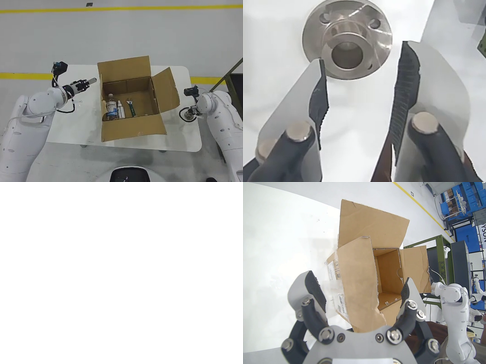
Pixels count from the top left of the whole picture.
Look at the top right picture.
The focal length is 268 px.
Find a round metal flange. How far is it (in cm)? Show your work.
Position in the image: (348, 47)
Opposite edges: (313, 10), (382, 64)
Apparent size = √((382 − 313)² + (64 − 10)²) = 88 px
Physical size ≈ 5.3 cm
Distance from the camera = focal length × physical size / apparent size = 268 × 5.3 / 88 = 16.1 cm
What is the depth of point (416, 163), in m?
0.078
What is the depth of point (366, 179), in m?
0.250
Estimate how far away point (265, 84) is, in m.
0.187
